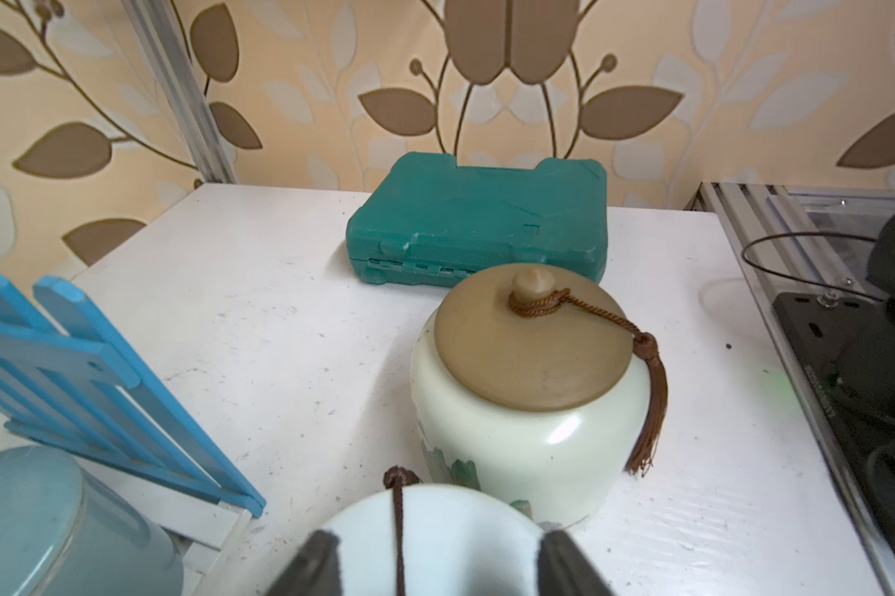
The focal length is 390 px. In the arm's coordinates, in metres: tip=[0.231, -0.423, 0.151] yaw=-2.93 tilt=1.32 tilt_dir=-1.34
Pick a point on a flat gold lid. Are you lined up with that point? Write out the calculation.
Flat gold lid: at (525, 359)
Where the gripper would land if it went straight down: (447, 580)
Error right in the image ≈ 0.036 m
Error up in the image ≈ 0.085 m
Image right, in the arm's axes = (cos(yaw), sin(yaw)) = (cos(-2.93), sin(-2.93)) = (-0.978, -0.210)
Image up, in the arm's axes = (-sin(yaw), cos(yaw)) = (0.210, -0.978)
Move = error right × image right + error up × image up = 0.036 × (-0.978, -0.210) + 0.085 × (0.210, -0.978) = (-0.017, -0.091) m
Goal = tip + move = (0.231, -0.423) + (-0.017, -0.091) = (0.214, -0.514) m
Length of the move = √((-0.017)² + (-0.091)²) = 0.093 m
Lined up (within 0.02 m)? 0.093 ≥ 0.02, so no
